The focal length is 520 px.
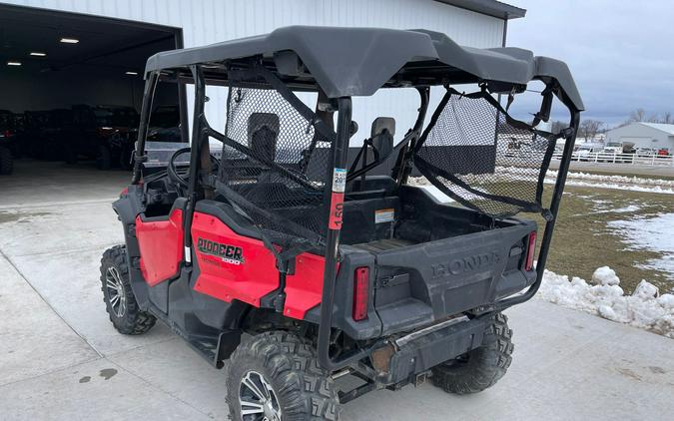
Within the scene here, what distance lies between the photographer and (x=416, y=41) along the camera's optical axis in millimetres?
1997

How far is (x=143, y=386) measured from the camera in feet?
10.9

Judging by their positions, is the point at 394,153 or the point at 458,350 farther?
the point at 394,153

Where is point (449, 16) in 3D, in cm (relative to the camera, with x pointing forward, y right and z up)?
(1485, 322, 554)

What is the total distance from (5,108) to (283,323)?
948 inches

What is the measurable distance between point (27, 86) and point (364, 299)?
978 inches

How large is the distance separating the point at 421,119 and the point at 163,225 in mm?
1888

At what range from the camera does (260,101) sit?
2.48 m

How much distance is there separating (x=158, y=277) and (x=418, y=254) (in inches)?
72.0

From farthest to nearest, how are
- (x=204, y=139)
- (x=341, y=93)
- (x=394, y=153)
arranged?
(x=394, y=153) → (x=204, y=139) → (x=341, y=93)

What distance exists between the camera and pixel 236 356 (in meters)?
2.64

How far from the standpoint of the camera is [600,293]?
16.5 feet

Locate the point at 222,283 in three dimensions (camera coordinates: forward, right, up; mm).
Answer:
(2691, -594, -379)

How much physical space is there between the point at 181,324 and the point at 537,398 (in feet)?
7.50

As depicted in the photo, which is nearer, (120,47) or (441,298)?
(441,298)

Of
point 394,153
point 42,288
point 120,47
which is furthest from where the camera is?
point 120,47

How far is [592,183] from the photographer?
1708 cm

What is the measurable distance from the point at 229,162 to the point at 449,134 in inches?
62.6

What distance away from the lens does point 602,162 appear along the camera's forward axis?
102 feet

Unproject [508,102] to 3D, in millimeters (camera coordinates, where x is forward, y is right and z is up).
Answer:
(3084, 1017, 642)

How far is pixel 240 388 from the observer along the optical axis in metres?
2.63

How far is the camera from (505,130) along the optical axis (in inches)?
128

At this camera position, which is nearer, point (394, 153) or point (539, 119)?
point (539, 119)
